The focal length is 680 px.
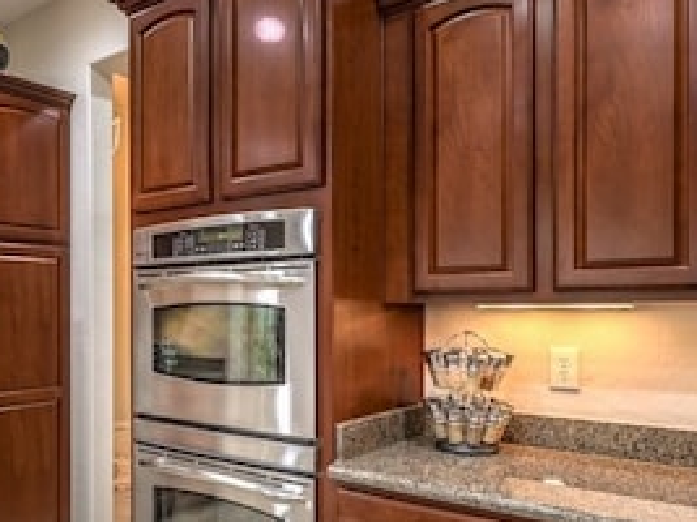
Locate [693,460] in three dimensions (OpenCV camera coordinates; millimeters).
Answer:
(891, 556, 2128)

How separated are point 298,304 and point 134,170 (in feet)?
2.94

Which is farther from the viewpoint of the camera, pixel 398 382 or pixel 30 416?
pixel 30 416

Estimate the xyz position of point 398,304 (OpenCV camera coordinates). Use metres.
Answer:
(0.13, 0.14, 2.28)

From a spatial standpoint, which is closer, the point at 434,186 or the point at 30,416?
the point at 434,186

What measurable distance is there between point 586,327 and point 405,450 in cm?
65

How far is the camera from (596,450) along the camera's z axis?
2.23m

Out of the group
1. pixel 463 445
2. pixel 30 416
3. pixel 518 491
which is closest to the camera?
pixel 518 491

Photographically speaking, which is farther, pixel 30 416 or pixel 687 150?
pixel 30 416

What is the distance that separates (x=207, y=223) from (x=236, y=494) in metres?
0.87

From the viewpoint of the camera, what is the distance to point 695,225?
189cm

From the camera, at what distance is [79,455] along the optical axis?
3343mm

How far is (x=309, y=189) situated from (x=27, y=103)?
1994 millimetres

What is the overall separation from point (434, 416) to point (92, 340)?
1.96 metres

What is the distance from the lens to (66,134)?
3444mm

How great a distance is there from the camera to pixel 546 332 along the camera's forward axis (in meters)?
2.34

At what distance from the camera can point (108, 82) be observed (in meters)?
3.58

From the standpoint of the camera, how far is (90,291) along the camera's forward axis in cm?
339

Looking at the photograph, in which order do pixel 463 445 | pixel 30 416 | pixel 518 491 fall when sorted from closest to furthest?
pixel 518 491, pixel 463 445, pixel 30 416

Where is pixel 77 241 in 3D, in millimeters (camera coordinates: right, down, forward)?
(-1456, -108, 3432)

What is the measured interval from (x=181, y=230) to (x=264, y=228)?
1.17 ft

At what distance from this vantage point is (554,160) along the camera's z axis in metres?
2.04

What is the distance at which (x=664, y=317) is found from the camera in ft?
7.23
